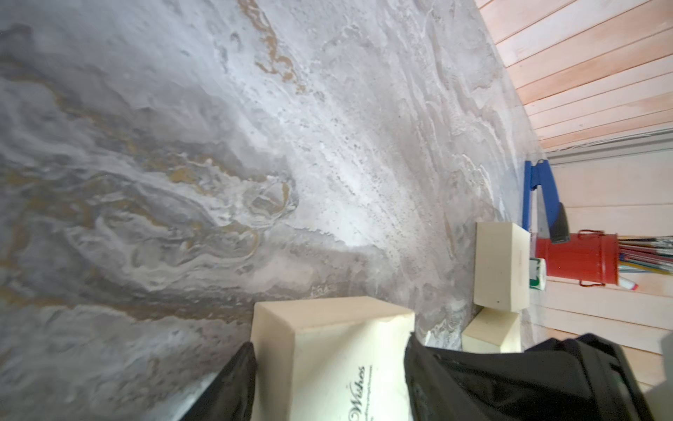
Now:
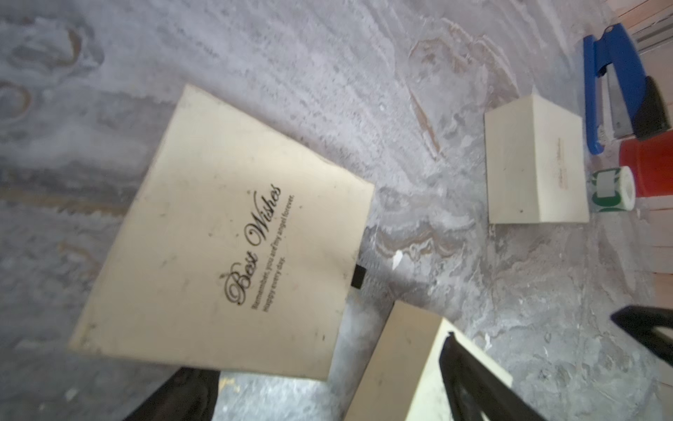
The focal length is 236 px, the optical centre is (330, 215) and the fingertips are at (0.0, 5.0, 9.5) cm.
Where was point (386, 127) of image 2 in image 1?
[430, 238]
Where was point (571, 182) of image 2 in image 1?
[524, 280]
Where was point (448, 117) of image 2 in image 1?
[460, 226]
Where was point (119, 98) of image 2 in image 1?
[303, 232]
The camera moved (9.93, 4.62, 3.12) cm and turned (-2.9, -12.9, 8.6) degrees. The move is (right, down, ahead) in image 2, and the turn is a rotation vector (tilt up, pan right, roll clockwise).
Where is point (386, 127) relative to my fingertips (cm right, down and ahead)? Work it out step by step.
Same point in image 1: (430, 238)
Lens distortion: small
With the camera's turn undone = (430, 238) rotated by (2.9, 12.9, -8.6) degrees = (502, 207)
Shift in x = 502 − 386 = 116 px
Pixels from centre = 502 − 330 = 172 px
Depth = (focal length × move right − pixels from centre × move ahead) / shift = (236 × 9.93 − 172 × 3.12) / 116 = (2343.48 − 536.64) / 116 = 1806.84 / 116 = 15.6 cm
Right of the camera ≈ 3.7 cm
Down from the camera ≈ -5.4 cm
Offset = (right, down, depth) − fingertips = (3.7, -5.4, 15.6) − (0.0, 5.0, 9.5) = (3.7, -10.4, 6.1) cm
Would closing now pinch that exact spot? no
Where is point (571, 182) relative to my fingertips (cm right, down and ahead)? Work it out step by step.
Same point in image 1: (524, 280)
Lens distortion: small
With the camera's turn undone = (524, 280) rotated by (2.9, 12.9, -8.6) degrees = (642, 241)
Shift in x = 642 − 571 = 71 px
Pixels from centre = 642 − 330 = 312 px
Depth = (focal length × move right − pixels from centre × move ahead) / shift = (236 × 9.93 − 312 × 3.12) / 71 = (2343.48 − 973.44) / 71 = 1370.04 / 71 = 19.3 cm
Right of the camera ≈ 19.8 cm
Down from the camera ≈ -2.5 cm
Offset = (right, down, depth) − fingertips = (19.8, -2.5, 19.3) − (0.0, 5.0, 9.5) = (19.8, -7.5, 9.8) cm
Would closing now pinch that exact spot? no
